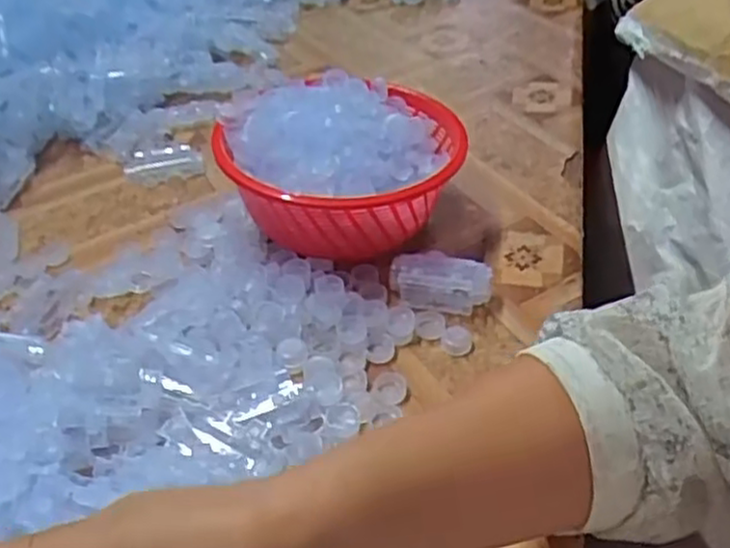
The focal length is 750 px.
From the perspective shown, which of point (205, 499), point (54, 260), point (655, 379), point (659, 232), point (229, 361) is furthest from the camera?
point (659, 232)

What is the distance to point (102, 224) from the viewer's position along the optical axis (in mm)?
620

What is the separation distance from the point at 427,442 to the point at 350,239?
0.873ft

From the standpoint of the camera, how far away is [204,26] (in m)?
0.829

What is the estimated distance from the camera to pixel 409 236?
1.839ft

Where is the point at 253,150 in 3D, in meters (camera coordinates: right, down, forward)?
(-0.080, -0.089, 0.535)

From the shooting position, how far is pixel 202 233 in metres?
0.583

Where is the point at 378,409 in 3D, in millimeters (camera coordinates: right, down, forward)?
(8, 82, 450)

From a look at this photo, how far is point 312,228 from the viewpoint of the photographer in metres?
0.519

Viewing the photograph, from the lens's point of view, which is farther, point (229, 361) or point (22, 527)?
point (229, 361)

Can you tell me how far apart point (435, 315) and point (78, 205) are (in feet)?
1.094

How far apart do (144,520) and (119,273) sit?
0.364 metres

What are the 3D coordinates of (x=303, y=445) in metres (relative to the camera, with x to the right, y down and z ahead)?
(-0.035, 0.097, 0.422)

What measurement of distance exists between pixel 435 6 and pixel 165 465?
28.71 inches

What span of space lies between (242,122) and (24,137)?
26.2cm

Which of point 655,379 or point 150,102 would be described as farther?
point 150,102

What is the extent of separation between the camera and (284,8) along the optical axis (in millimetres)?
910

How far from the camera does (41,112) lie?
718mm

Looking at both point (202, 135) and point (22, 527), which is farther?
point (202, 135)

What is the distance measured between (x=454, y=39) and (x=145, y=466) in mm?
644

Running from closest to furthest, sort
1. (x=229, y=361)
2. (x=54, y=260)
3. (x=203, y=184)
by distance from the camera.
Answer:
(x=229, y=361) → (x=54, y=260) → (x=203, y=184)

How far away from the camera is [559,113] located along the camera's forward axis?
72.1cm

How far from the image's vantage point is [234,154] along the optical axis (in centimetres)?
54.0
